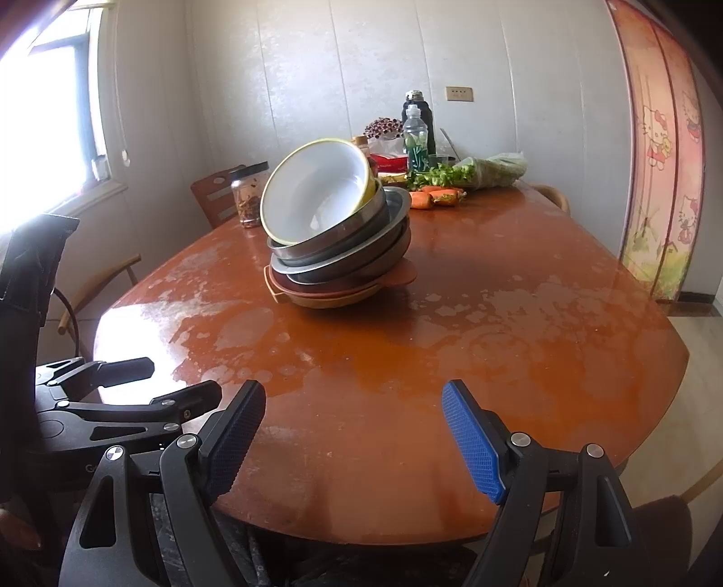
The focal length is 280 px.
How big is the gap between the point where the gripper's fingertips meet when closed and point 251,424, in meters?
0.054

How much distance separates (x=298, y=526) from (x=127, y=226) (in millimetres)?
1343

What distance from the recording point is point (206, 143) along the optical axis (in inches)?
49.76

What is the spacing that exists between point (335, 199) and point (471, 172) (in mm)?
447

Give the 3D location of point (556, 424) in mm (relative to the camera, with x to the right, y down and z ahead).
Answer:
(122, 71, 127)

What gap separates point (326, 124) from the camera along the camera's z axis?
1141mm

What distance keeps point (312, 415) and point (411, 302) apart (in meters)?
0.139

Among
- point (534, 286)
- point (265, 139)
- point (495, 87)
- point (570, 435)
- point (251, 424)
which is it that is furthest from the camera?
point (265, 139)

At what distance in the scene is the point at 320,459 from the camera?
0.462ft

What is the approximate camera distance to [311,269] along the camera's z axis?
21.1 cm

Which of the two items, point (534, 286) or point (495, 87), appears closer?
point (534, 286)

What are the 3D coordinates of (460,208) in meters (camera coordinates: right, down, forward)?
(0.197, -0.189, 0.479)

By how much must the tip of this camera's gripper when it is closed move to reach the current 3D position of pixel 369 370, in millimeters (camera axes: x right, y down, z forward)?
(8, 7, 65)

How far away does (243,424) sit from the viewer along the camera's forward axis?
0.294 feet

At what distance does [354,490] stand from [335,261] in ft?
0.504

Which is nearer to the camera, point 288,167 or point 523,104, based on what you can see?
point 288,167

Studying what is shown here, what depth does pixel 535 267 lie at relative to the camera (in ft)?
0.909

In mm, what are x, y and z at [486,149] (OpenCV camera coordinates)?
(607, -741, 1044)

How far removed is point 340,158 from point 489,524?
0.990 ft

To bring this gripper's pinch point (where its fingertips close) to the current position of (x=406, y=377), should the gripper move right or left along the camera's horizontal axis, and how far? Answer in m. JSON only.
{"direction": "right", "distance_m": 0.033}

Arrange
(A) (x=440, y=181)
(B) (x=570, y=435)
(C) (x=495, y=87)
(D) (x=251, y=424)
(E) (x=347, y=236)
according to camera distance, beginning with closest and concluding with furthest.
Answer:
1. (D) (x=251, y=424)
2. (B) (x=570, y=435)
3. (E) (x=347, y=236)
4. (A) (x=440, y=181)
5. (C) (x=495, y=87)

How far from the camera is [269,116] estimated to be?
1149mm

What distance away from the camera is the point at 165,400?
0.116 meters

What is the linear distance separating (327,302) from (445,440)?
0.143 meters

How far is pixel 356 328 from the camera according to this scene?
23.3 centimetres

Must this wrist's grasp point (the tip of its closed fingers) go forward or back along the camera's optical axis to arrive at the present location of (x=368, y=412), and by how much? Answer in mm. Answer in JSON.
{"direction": "forward", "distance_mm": 35}
